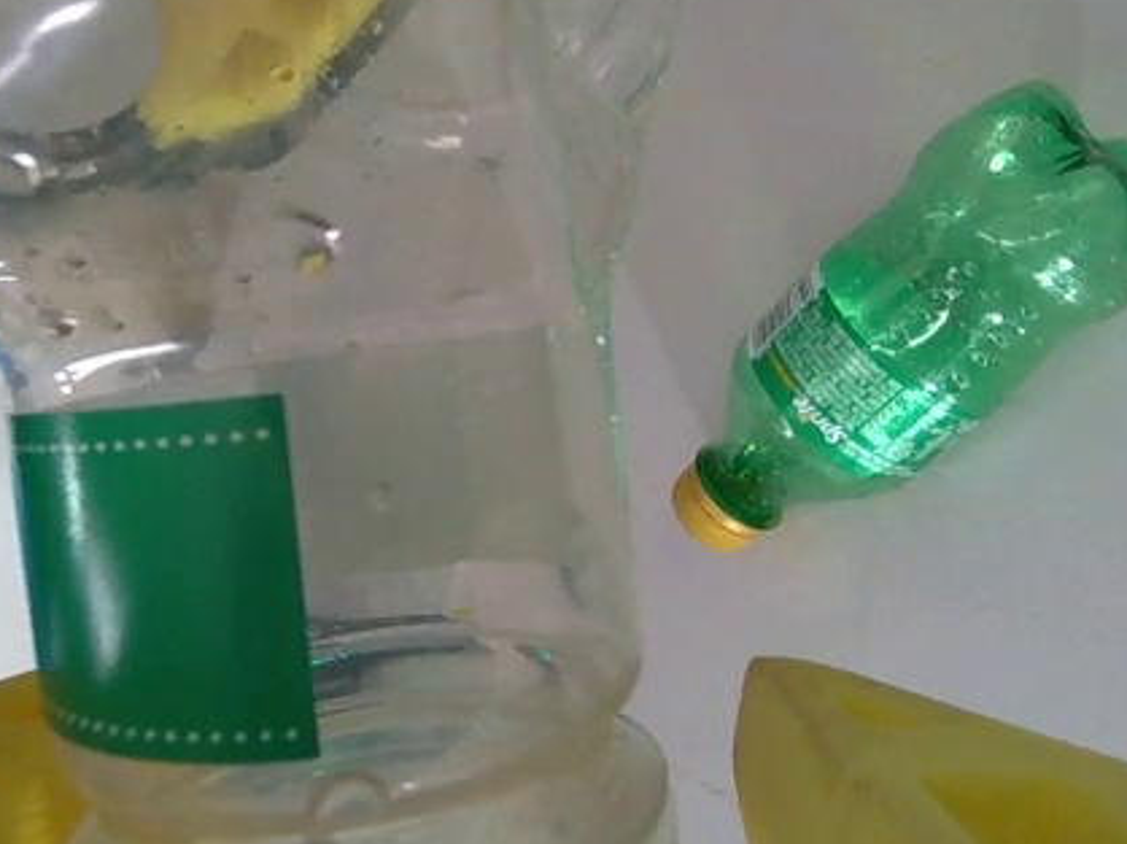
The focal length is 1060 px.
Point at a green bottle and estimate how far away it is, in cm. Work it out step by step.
Position in the image: (1025, 230)
Opposite edges: (836, 245), (984, 417)
Size in pixels = √((984 − 836)² + (417 − 245)²) = 227 px
Physical size ≈ 5.8 cm
Distance = focal length × physical size / size in pixels = 1060 × 5.8 / 227 = 27.1 cm
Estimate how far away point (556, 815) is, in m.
0.068
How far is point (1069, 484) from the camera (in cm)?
28.4
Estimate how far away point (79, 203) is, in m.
0.063
